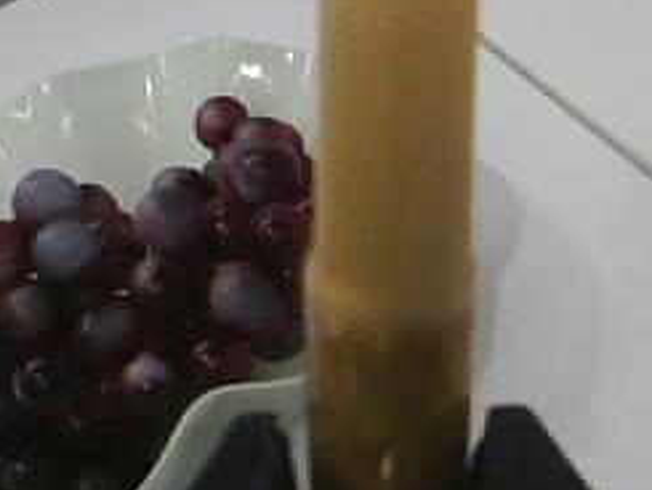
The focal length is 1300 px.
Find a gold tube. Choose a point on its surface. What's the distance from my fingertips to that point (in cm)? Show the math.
Where the fingertips would meet: pixel (371, 448), depth: about 12.1 cm
Gold tube: pixel (397, 30), depth: about 9.4 cm
Ahead = object depth - fingertip depth = 9.4 - 12.1 = -2.7 cm
Right of the fingertips: about 0.2 cm
Down from the fingertips: about -3.6 cm
Straight-line distance = sqrt(ahead^2 + right^2 + down^2) = sqrt((-2.7)^2 + 0.2^2 + (-3.6)^2) = 4.5 cm
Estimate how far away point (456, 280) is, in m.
0.10
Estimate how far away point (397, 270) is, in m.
0.10
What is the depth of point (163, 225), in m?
0.34
